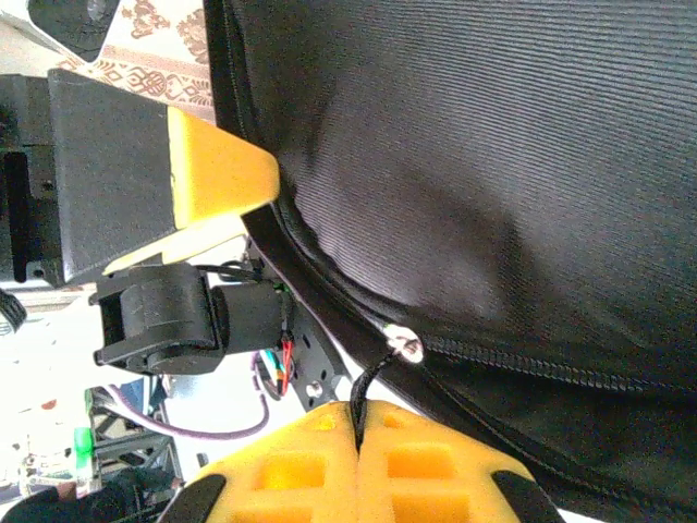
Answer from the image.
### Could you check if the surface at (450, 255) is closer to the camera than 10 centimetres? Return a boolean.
False

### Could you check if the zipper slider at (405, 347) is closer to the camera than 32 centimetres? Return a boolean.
True

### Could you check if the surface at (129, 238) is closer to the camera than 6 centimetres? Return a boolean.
False

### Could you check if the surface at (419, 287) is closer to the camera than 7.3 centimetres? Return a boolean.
False

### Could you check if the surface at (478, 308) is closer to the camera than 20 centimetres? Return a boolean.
True

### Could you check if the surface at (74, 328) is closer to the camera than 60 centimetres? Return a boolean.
True

